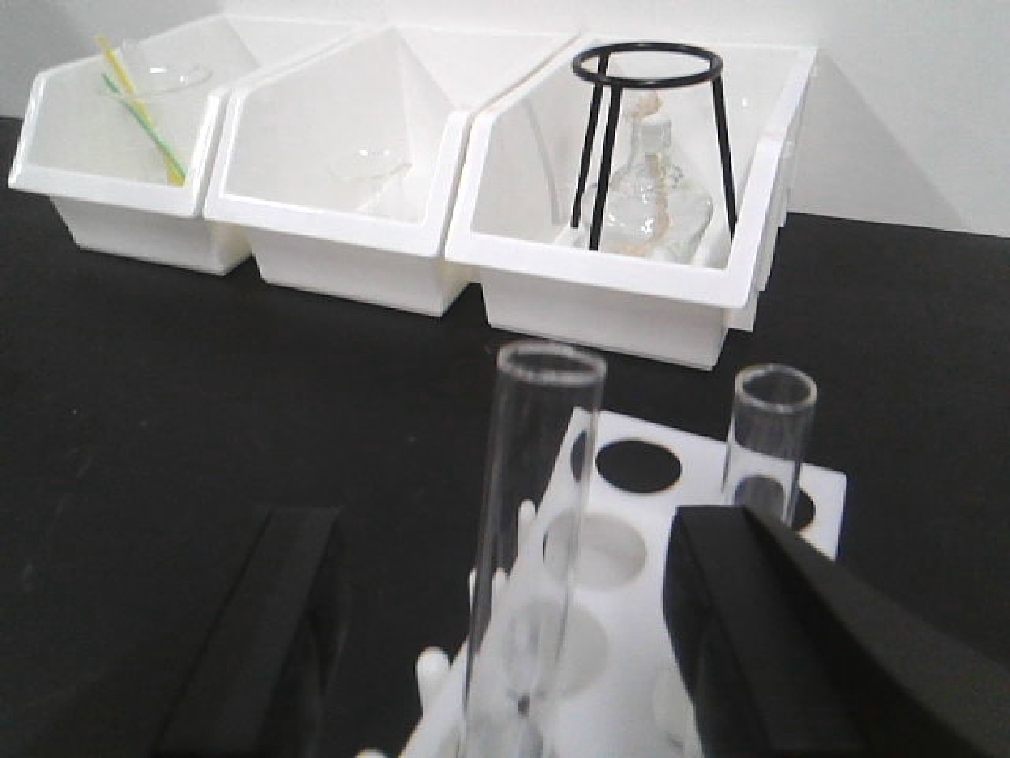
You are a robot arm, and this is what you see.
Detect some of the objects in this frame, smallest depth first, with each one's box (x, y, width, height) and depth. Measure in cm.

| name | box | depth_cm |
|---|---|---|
| glass flask | [461, 340, 145, 418] | 12.1 |
| white plastic bin | [447, 36, 369, 332] | 45.7 |
| glass flask | [581, 93, 132, 171] | 46.5 |
| white plastic bin | [9, 14, 354, 259] | 53.9 |
| white plastic bin | [205, 25, 366, 291] | 55.3 |
| yellow stick | [96, 35, 89, 151] | 57.6 |

